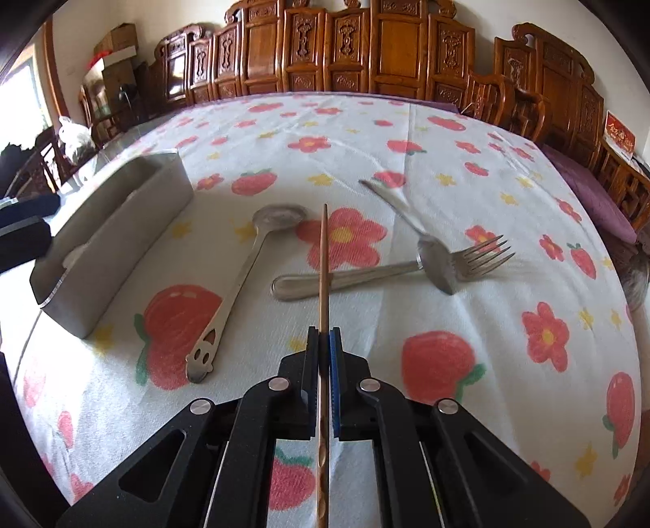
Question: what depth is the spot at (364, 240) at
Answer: 187 mm or so.

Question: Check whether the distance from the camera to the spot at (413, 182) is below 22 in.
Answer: Yes.

